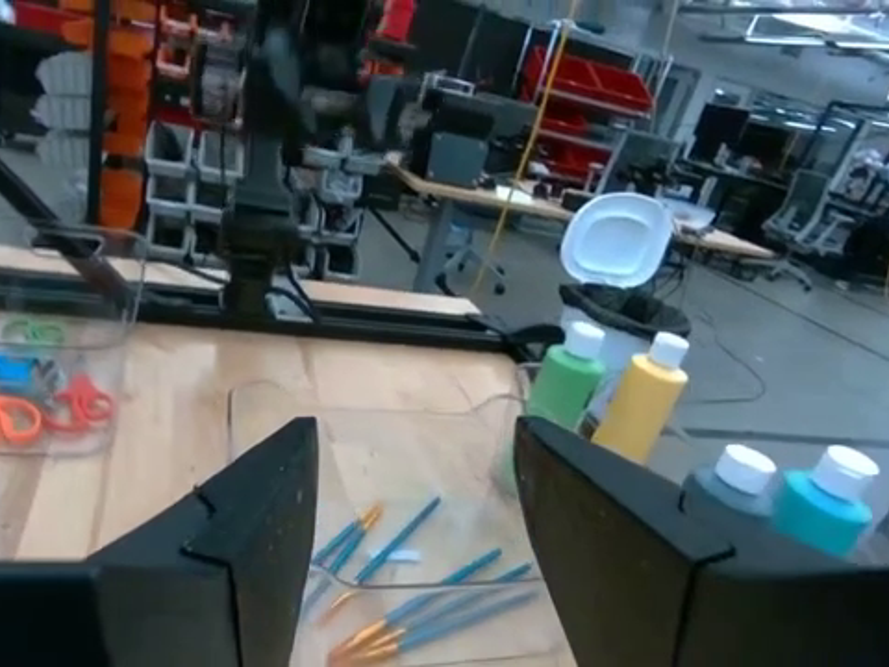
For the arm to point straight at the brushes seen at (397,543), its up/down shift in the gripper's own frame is 0.256 m down.
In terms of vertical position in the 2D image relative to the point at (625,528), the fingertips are further up.
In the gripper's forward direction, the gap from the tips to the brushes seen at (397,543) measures 0.279 m.
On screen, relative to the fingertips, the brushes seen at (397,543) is lower.
